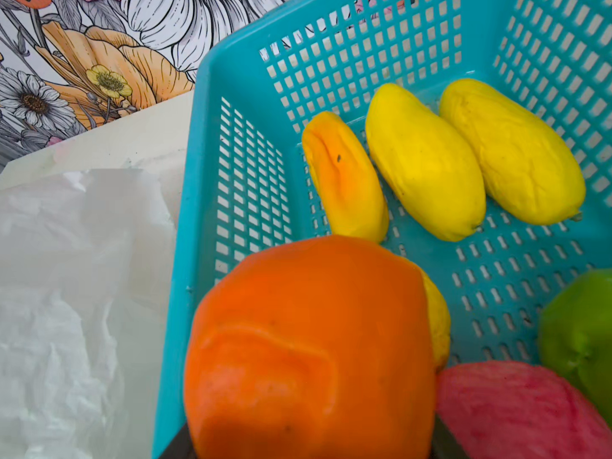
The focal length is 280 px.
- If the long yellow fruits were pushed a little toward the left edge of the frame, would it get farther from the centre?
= no
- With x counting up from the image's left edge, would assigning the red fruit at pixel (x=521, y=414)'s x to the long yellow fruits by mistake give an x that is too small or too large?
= too large
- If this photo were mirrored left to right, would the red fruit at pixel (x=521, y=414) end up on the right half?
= no
